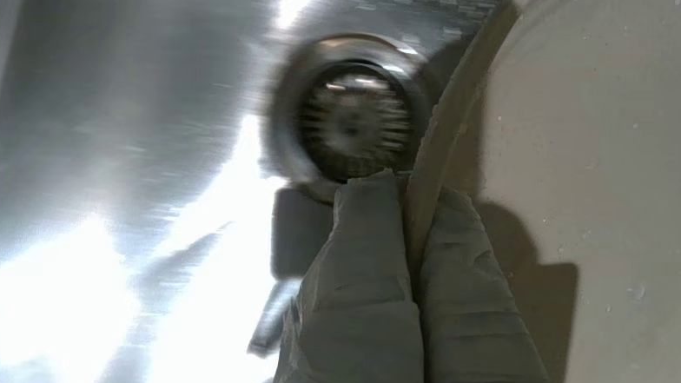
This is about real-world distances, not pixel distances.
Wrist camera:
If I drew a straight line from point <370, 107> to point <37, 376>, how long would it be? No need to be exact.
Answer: 0.28 meters.
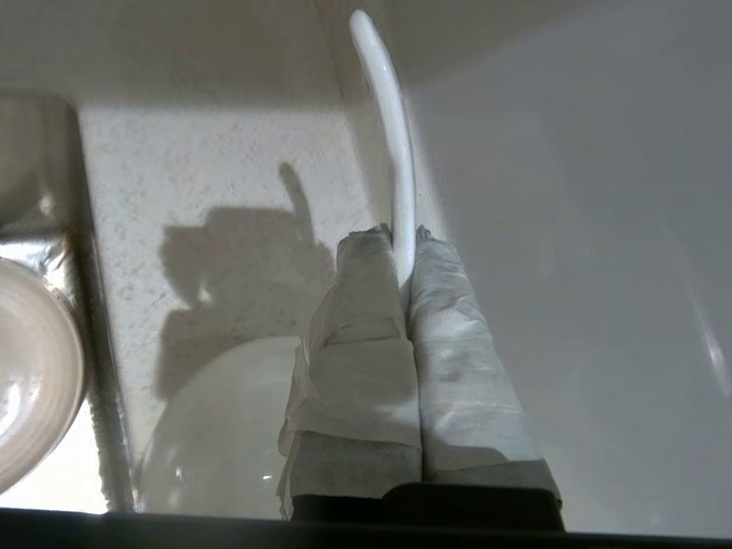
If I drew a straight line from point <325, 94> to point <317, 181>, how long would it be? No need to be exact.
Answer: 0.07 meters.
